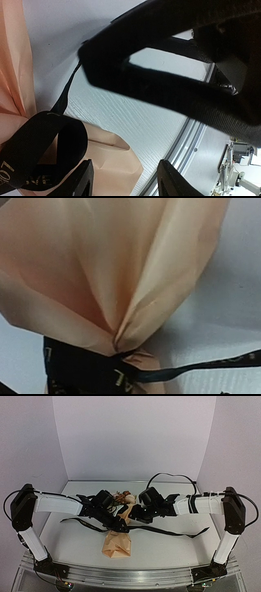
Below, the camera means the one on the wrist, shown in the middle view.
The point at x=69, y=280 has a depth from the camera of 17.3 centimetres.
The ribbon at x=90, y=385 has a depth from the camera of 16.9 centimetres.
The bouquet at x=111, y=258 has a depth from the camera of 17.4 centimetres.
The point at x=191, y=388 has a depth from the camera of 20.2 centimetres.
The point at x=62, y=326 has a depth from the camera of 16.7 centimetres.
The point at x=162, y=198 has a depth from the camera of 15.7 centimetres.
